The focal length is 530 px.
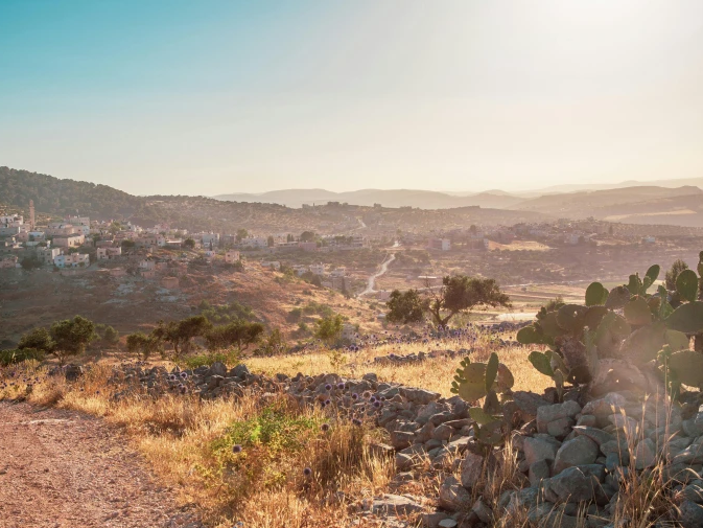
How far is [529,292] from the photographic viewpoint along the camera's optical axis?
66.0m

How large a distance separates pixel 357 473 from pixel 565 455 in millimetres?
1749

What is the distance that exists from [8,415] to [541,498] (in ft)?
26.0

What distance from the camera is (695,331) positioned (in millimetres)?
3938

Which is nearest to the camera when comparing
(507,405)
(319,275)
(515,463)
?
(515,463)

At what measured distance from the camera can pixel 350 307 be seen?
2269 inches

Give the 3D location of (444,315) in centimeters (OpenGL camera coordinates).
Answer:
(722, -398, -4060)

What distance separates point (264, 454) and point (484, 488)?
1999mm

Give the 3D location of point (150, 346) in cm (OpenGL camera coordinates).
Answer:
(-1224, -506, -3271)

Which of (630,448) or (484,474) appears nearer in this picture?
(630,448)

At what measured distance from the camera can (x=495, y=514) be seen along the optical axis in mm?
3162

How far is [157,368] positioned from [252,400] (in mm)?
3960

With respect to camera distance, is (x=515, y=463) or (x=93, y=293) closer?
(x=515, y=463)

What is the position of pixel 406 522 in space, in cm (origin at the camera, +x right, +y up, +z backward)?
(36, -167, -339)

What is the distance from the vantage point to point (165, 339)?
104ft

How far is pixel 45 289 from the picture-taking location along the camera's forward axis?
59.3 meters

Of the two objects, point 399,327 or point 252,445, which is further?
point 399,327

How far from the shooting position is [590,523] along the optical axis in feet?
9.43

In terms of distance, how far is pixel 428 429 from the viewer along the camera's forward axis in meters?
4.78

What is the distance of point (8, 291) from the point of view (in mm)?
59079

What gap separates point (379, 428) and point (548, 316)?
1.92 meters

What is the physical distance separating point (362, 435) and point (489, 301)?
83.2 ft

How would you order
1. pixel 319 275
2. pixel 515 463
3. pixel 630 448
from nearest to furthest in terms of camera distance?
1. pixel 630 448
2. pixel 515 463
3. pixel 319 275
